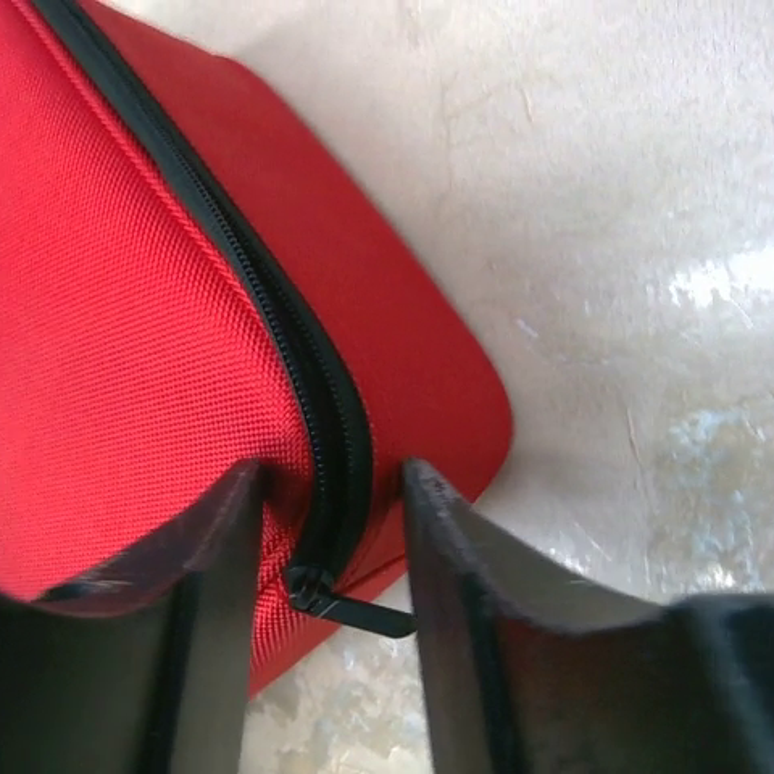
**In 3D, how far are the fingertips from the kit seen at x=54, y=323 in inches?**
approx. 3.7 in

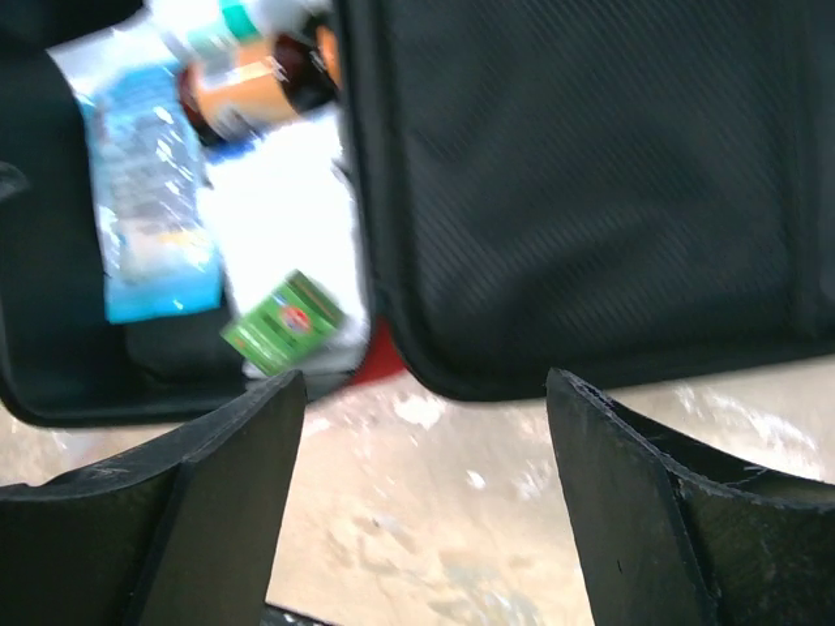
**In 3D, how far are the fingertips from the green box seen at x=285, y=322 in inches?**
approx. 5.0 in

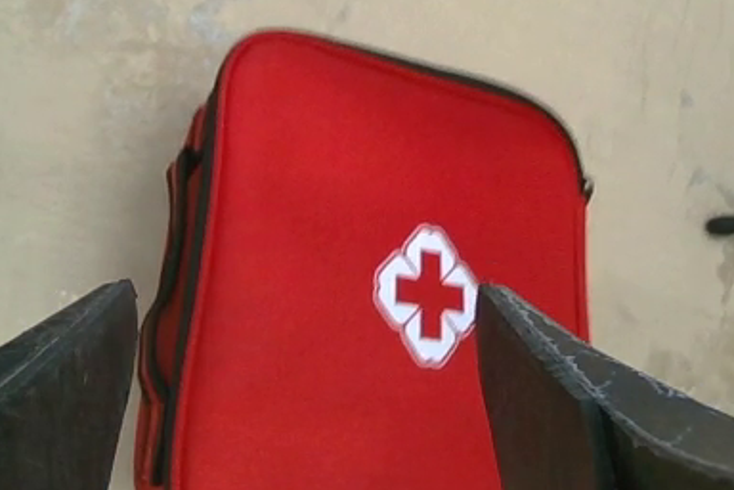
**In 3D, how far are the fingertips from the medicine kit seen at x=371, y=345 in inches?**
approx. 7.5 in

